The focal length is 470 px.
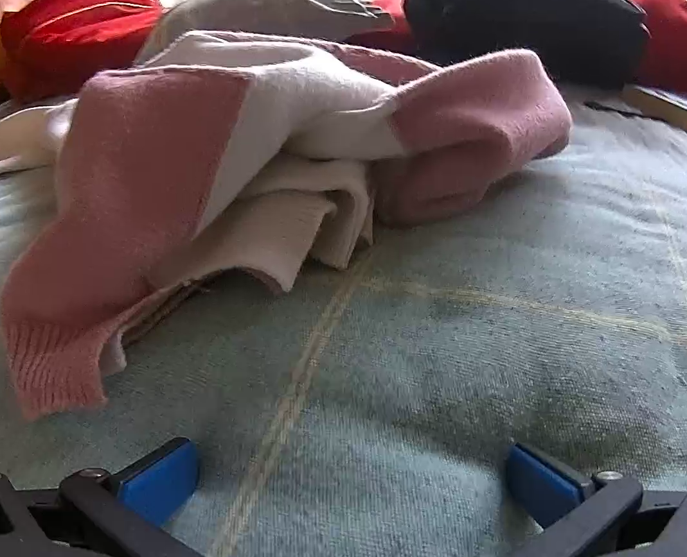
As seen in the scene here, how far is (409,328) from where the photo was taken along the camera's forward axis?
176 millimetres

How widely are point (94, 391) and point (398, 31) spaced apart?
2.289 ft

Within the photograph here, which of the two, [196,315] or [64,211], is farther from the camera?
[196,315]

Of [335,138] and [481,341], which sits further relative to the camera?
[335,138]

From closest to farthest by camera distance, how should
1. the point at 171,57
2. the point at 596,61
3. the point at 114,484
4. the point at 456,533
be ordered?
the point at 114,484, the point at 456,533, the point at 171,57, the point at 596,61

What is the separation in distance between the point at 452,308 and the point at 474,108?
0.11 m

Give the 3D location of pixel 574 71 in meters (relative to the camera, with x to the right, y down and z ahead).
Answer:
(0.327, -0.310, 0.590)

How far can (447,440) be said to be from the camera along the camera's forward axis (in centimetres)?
13.7

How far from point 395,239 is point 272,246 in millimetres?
64

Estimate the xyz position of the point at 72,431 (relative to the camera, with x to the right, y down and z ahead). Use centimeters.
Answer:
(-9.7, 5.2, 14.4)

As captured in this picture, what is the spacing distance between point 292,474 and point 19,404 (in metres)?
0.11

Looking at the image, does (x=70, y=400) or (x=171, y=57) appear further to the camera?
(x=171, y=57)

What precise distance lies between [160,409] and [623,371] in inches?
6.58

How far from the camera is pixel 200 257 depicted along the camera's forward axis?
18.7 cm

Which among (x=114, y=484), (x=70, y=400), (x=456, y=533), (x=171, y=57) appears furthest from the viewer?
(x=171, y=57)

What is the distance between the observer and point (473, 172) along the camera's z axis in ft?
0.74

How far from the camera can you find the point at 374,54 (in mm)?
283

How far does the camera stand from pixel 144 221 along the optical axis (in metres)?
0.17

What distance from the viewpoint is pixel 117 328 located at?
0.16 m

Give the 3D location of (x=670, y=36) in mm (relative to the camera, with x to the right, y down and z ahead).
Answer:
(573, -457, 627)

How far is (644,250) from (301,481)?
0.690 feet

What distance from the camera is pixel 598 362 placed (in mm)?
158

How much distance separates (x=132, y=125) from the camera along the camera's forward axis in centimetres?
16.1
